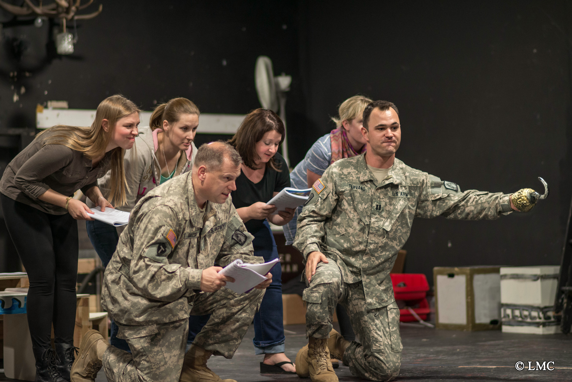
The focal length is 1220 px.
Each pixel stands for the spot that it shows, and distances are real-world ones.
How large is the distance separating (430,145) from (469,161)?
2.97 feet

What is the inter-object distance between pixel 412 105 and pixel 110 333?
13.3 ft

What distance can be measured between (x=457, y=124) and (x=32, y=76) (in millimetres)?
4338

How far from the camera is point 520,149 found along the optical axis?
9961 millimetres

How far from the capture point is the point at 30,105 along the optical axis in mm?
12297

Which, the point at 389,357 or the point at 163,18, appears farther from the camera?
the point at 163,18

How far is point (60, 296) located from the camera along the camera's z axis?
5398mm

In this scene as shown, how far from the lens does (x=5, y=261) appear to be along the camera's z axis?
12.0 meters

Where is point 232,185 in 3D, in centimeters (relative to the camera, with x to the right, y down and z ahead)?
(-20, -2, 459)

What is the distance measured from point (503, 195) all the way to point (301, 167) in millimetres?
2187

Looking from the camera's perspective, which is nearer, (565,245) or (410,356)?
(410,356)

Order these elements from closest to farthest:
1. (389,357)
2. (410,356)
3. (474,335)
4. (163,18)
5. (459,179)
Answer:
(389,357)
(410,356)
(474,335)
(459,179)
(163,18)

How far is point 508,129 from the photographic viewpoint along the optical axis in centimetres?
1012

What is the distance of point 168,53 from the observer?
44.6 feet

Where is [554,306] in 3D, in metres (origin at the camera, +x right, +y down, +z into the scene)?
(1.90, 0.82, 8.62)

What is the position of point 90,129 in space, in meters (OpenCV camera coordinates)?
(-0.86, -0.27, 5.36)

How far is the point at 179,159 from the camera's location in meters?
6.04

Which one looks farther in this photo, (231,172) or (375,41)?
(375,41)

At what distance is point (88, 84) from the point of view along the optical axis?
1279 centimetres

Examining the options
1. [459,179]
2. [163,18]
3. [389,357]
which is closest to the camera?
[389,357]

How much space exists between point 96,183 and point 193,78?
8.18m

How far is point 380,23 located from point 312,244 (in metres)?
7.78

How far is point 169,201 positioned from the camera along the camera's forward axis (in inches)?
175
